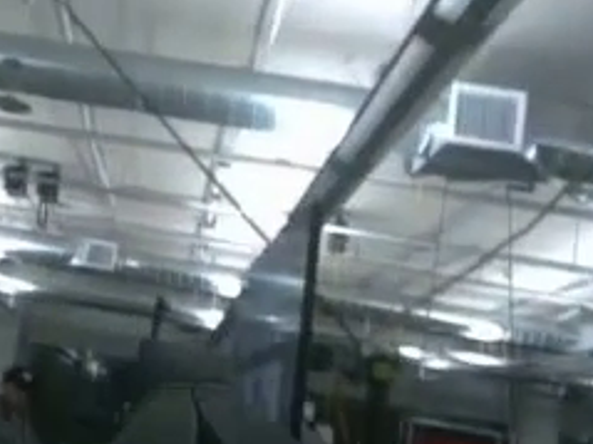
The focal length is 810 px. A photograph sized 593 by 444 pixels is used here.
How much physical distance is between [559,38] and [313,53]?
102.2 centimetres

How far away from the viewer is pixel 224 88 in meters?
3.734

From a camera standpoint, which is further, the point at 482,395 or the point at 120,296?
the point at 482,395

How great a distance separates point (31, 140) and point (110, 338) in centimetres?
133.3

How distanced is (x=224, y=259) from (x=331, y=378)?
11.350 ft

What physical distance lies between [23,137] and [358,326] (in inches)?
95.53

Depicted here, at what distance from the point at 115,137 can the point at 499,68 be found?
82.30 inches

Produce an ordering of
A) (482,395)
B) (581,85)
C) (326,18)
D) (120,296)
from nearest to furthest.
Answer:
(326,18) < (581,85) < (120,296) < (482,395)

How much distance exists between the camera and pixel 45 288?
4.765m

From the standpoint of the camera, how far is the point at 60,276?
4827 millimetres

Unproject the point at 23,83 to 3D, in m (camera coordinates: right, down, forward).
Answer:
(-1.257, -0.651, 3.610)

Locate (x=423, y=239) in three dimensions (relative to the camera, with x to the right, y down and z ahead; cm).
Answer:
(75.3, 11.8, 534.6)

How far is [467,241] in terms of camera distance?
17.400 feet

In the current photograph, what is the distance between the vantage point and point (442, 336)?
541.3cm

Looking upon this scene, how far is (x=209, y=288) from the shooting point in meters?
4.921

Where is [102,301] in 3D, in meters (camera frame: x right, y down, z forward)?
(-1.161, 0.475, 4.731)

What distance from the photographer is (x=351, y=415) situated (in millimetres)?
1827

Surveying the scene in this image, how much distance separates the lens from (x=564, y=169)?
14.587ft

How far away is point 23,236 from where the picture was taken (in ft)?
15.856

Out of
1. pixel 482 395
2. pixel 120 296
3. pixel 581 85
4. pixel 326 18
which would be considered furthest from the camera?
pixel 482 395

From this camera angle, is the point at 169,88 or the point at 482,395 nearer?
the point at 169,88

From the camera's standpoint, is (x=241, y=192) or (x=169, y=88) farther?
(x=241, y=192)

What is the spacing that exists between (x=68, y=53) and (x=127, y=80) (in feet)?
0.975
